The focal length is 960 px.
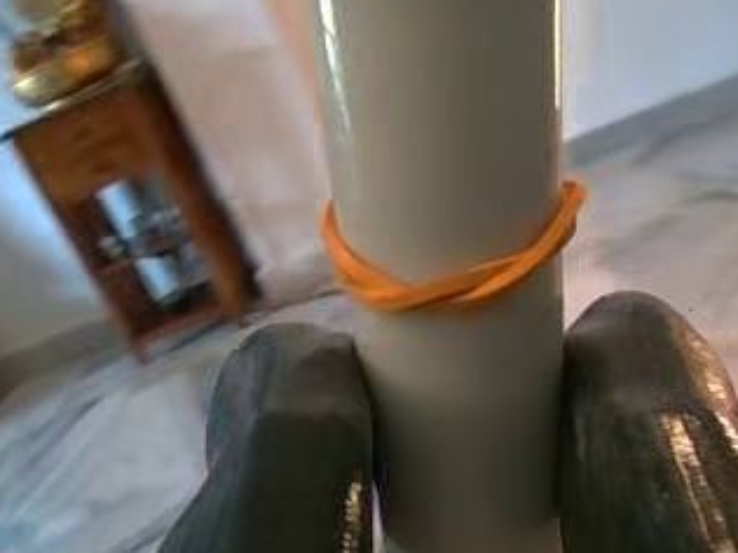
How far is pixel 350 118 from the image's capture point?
0.251ft

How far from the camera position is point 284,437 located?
0.074m

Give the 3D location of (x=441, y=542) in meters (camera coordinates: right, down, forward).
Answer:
(0.007, 0.027, 0.094)

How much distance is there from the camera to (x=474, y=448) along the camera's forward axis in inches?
3.42

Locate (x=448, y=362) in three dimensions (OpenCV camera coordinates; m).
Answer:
(0.007, 0.007, 0.082)

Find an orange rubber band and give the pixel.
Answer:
(446, 277)

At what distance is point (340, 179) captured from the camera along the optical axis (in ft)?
0.266

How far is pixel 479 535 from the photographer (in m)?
0.092

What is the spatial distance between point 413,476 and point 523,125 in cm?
3.6

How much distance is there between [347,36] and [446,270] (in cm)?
2.0

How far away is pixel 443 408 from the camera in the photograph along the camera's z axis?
0.278 ft

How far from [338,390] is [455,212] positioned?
0.064 ft

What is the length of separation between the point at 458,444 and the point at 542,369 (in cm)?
1.1

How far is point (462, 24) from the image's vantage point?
0.228 ft

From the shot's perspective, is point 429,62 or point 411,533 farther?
point 411,533

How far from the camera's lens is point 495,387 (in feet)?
0.273
